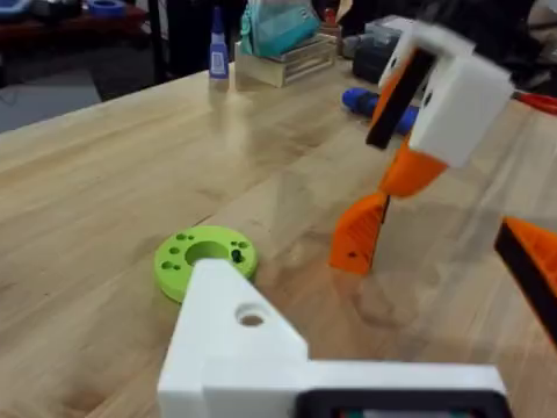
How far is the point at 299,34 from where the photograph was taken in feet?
2.60

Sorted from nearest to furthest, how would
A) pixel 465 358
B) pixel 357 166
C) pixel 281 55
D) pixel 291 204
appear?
pixel 465 358
pixel 291 204
pixel 357 166
pixel 281 55

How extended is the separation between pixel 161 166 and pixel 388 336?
337 mm

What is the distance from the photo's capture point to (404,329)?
0.35 meters

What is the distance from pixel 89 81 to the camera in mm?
1569

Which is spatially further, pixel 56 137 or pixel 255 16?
pixel 255 16

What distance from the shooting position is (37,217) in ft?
1.45

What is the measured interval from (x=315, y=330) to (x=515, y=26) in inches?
10.09

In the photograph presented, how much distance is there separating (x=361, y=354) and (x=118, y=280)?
0.22m

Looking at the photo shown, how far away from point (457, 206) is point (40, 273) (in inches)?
17.69

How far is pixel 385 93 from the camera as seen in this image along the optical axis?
14.26 inches

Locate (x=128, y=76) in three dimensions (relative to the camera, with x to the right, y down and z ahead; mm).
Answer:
(-1011, -898, 2935)

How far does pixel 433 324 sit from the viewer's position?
0.36 meters

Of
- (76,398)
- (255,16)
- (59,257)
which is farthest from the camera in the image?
(255,16)

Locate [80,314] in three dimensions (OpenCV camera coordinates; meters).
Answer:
(-0.158, 0.084, 0.349)

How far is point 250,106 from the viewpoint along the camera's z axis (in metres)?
0.70

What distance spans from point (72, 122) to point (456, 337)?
0.56 metres

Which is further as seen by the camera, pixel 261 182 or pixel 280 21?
pixel 280 21

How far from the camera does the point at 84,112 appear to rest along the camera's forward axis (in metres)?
0.63

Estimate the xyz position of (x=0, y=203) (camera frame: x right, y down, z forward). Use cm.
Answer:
(-28.7, -0.5, 45.6)

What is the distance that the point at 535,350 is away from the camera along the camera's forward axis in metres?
0.34

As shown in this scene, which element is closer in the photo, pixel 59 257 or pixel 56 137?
pixel 59 257

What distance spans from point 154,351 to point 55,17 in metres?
1.34
